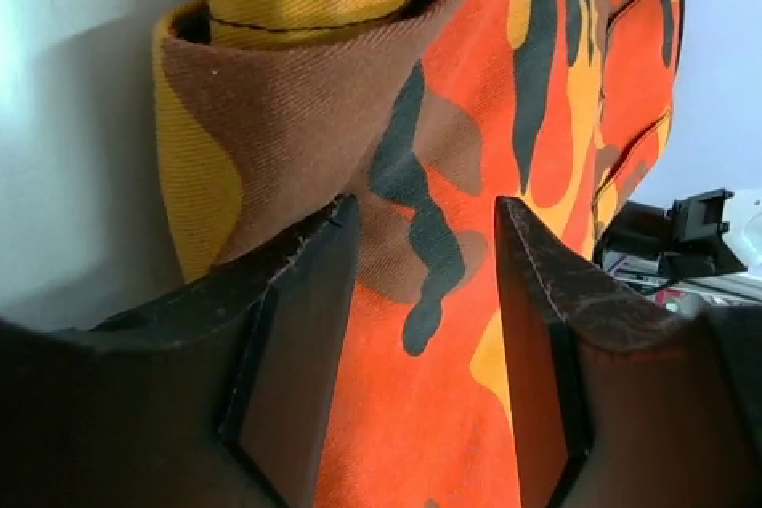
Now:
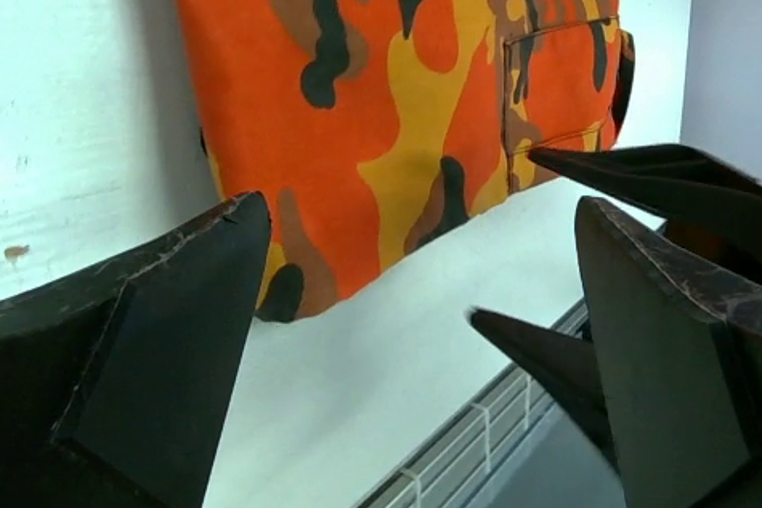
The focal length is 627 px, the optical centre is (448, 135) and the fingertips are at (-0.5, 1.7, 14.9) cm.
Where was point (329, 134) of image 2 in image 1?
[435, 363]
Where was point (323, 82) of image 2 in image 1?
[428, 313]
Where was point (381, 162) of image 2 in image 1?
[486, 341]
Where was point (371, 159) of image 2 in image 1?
[477, 347]
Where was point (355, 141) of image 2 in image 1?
[463, 348]
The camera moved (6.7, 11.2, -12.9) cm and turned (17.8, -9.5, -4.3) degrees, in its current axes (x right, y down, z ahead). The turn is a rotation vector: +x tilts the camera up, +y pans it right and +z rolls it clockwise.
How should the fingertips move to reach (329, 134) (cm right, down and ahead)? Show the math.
In image 1: (435, 363)
Lens distortion: small
Without the rotation = (435, 363) rotated by (-17.8, 9.5, 4.3) degrees = (519, 627)
Shift in y = 627 - 134 = 493 px
Pixels from centre = 627 - 135 = 492 px
Depth = (focal length * move down - pixels from centre * move ahead) / shift = (627 * 11.2 - 492 * (-12.9)) / 493 = (7022.4 - (-6346.8)) / 493 = 13369.2 / 493 = 27.1 cm
Right of the camera = (x - centre x) * depth / focal length = (329 - 448) * 27.1 / 627 = -5.1 cm
Down from the camera = (y - centre y) * depth / focal length = (134 - 135) * 27.1 / 627 = 0.0 cm
Offset = (right, down, depth) - fingertips = (-5.1, 0.0, 27.1) - (-0.5, 1.7, 14.9) = (-4.6, -1.7, 12.2) cm
Between the fingers? no
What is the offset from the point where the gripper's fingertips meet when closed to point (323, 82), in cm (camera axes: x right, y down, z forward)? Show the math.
In image 1: (428, 313)
Lens distortion: small
Without the rotation = (428, 313) rotated by (-17.8, 9.5, 4.3) degrees = (515, 557)
Shift in y = 557 - 82 = 475 px
Pixels from centre = 557 - 135 = 422 px
Depth = (focal length * move down - pixels from centre * move ahead) / shift = (627 * 11.2 - 422 * (-12.9)) / 475 = (7022.4 - (-5443.8)) / 475 = 12466.2 / 475 = 26.2 cm
Right of the camera = (x - centre x) * depth / focal length = (323 - 448) * 26.2 / 627 = -5.2 cm
Down from the camera = (y - centre y) * depth / focal length = (82 - 135) * 26.2 / 627 = -2.2 cm
Offset = (right, down, depth) - fingertips = (-5.2, -2.2, 26.2) - (-0.5, 1.7, 14.9) = (-4.7, -3.9, 11.3) cm
Between the fingers? no
